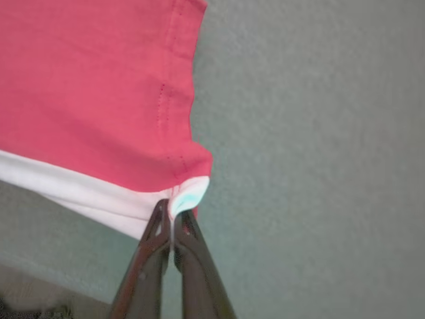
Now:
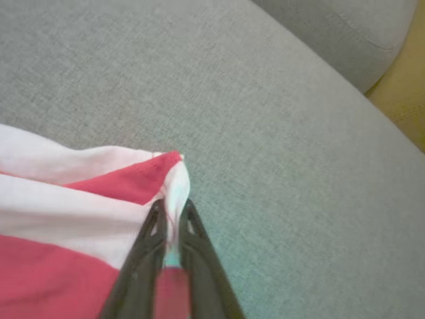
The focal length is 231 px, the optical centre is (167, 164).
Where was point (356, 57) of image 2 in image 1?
out of view
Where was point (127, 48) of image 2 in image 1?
out of view
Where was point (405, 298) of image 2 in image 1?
[373, 20]
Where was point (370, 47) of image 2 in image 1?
out of view
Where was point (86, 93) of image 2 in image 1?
out of view
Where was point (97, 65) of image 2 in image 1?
out of view
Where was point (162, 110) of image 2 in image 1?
out of view
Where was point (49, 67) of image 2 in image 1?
out of view
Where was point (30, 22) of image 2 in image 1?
out of view
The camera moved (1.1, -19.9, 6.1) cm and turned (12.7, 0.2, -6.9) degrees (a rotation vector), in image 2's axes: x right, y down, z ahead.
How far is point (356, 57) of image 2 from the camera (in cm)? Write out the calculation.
Same point in image 1: out of view, so can't triangulate
Depth: about 33.5 cm
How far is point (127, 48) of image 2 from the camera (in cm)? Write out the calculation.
Same point in image 1: out of view, so can't triangulate
Depth: about 18.4 cm
